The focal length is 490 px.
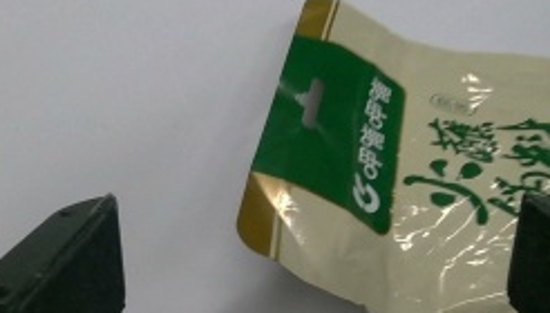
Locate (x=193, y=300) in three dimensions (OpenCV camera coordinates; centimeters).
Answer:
(-2.5, 4.5, 14.6)

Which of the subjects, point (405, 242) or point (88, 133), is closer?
point (405, 242)

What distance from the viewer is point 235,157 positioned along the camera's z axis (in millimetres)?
178

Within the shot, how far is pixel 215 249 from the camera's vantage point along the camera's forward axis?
156 mm

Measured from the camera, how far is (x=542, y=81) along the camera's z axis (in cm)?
19.1

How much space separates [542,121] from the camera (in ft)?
0.572

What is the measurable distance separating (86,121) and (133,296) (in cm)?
7.6

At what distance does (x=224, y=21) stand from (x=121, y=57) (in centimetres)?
4.8

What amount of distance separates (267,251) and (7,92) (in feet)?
0.468

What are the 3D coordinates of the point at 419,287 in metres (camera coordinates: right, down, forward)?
(0.042, 0.038, 0.140)

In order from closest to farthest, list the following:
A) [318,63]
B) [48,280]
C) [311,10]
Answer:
1. [48,280]
2. [318,63]
3. [311,10]

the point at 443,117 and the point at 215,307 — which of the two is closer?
the point at 215,307

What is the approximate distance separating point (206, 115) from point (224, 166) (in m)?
0.026

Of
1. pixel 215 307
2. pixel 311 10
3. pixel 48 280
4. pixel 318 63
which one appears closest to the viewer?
pixel 48 280

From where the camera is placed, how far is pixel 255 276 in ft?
0.495

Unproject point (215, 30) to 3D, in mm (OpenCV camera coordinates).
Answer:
(-27, -56, 219)

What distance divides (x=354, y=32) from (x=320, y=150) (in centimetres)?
6.7

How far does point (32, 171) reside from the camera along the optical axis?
0.175 metres

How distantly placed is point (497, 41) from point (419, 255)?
0.383 feet

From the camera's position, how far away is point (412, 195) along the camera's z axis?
0.524 ft

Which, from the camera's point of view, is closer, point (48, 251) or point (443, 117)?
point (48, 251)

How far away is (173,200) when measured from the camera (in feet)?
0.549

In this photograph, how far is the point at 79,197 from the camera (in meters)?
0.168
